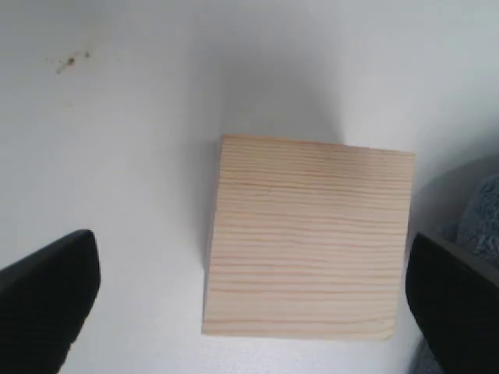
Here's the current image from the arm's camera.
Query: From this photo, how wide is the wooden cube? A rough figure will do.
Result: 76 mm
